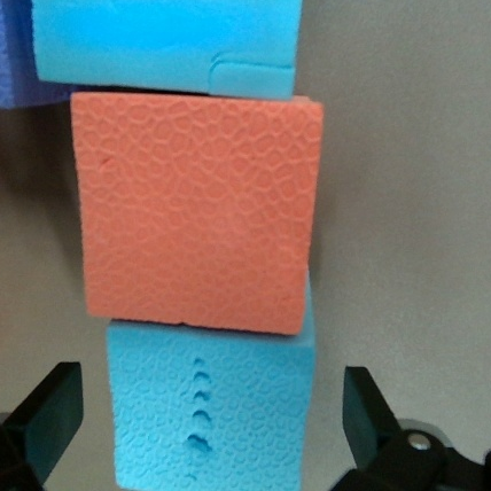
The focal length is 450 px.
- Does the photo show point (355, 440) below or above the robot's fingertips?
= below
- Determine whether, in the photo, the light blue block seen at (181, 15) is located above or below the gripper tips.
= above
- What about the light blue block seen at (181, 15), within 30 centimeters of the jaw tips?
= yes
